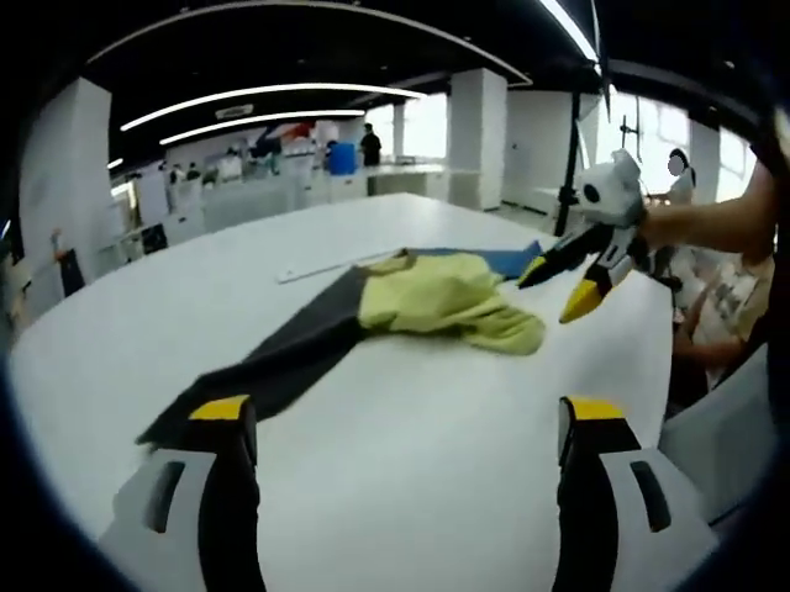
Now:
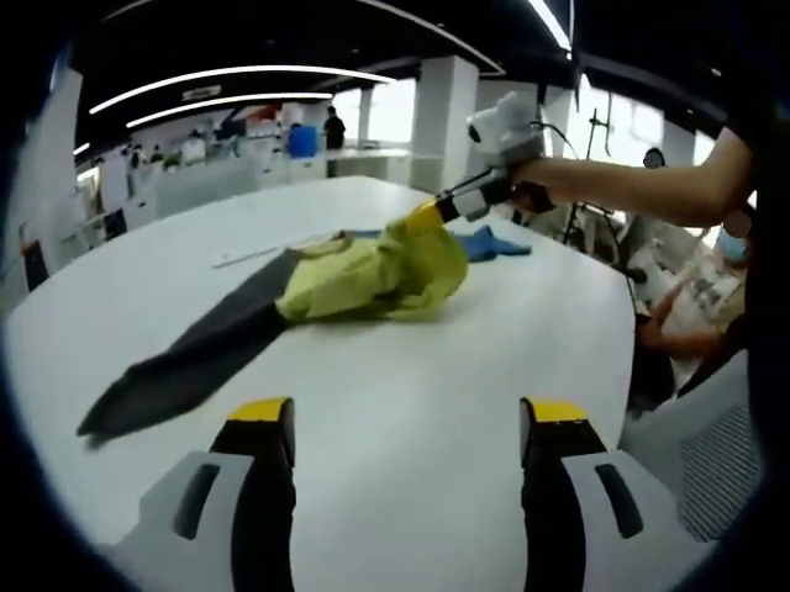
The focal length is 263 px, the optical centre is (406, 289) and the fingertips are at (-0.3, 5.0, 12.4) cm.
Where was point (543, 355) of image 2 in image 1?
[591, 363]
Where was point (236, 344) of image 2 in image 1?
[313, 356]
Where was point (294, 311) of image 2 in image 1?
[374, 324]
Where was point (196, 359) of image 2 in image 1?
[273, 370]
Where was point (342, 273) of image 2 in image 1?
[416, 288]
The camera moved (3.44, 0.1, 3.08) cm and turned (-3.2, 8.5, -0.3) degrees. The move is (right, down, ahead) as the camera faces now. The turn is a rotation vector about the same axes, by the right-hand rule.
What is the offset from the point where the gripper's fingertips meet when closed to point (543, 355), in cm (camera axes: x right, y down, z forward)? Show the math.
Match in image 1: (591, 363)
Lens distortion: too large to triangulate
Depth ~ 26.5 cm
Right of the camera ~ 15.8 cm
Down from the camera ~ 7.6 cm
From the fingertips = (right, down, depth) - fingertips = (15.8, 7.6, 26.5) - (-0.3, 5.0, 12.4) = (16.1, 2.6, 14.1) cm
If I closed now, would that point be between the fingertips? no
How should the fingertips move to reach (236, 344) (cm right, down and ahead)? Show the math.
Match in image 1: (313, 356)
Lens distortion: too large to triangulate
Depth ~ 22.6 cm
Right of the camera ~ -17.6 cm
Down from the camera ~ 5.7 cm
From the fingertips = (right, down, depth) - fingertips = (-17.6, 5.7, 22.6) - (-0.3, 5.0, 12.4) = (-17.3, 0.7, 10.2) cm
If I closed now, would that point be between the fingertips? no
